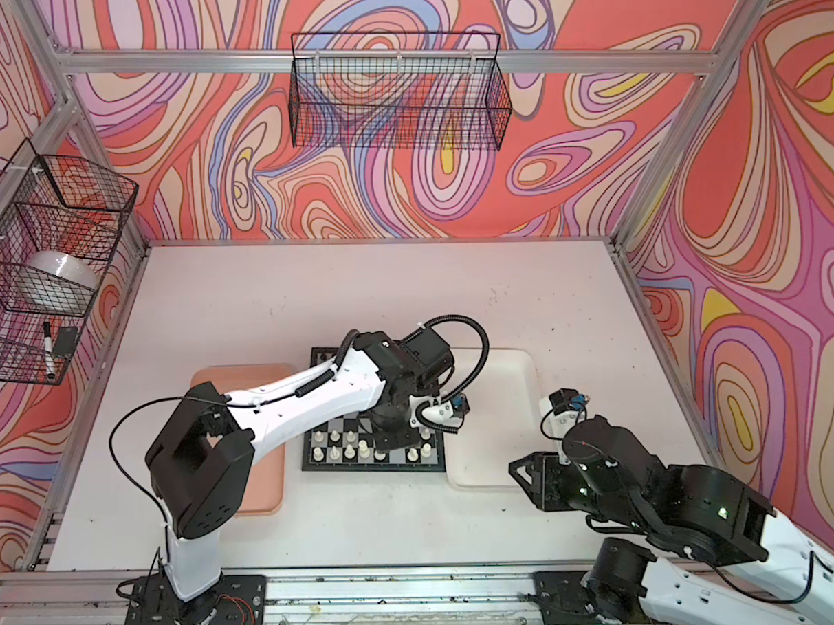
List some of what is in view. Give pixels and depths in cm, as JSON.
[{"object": "white roll in basket", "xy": [56, 280], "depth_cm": 71.1}]
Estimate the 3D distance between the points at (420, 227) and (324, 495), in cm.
68.5
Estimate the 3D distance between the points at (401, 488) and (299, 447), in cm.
19.1
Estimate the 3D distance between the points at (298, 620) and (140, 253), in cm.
89.7
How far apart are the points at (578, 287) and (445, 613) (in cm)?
73.6
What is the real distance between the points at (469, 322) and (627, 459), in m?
0.27
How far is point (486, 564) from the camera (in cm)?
80.3
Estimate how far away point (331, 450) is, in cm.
86.6
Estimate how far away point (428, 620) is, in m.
0.74
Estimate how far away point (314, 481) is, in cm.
86.3
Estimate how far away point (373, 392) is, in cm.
57.4
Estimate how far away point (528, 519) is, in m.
0.83
